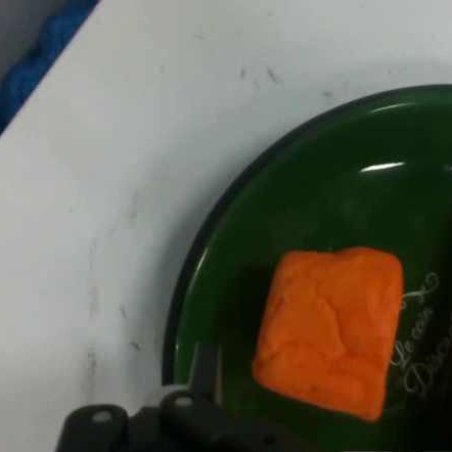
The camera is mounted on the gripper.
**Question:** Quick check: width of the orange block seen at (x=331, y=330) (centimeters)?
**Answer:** The physical width of the orange block seen at (x=331, y=330) comes out to 4.7 centimeters.

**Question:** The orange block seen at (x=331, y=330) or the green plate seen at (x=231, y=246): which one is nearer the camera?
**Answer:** In the depth comparison of the orange block seen at (x=331, y=330) and the green plate seen at (x=231, y=246), the closer one is the orange block.

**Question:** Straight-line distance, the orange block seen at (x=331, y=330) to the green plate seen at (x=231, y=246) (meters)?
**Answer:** Straight-line distance, the orange block seen at (x=331, y=330) to the green plate seen at (x=231, y=246): 0.061 meters.

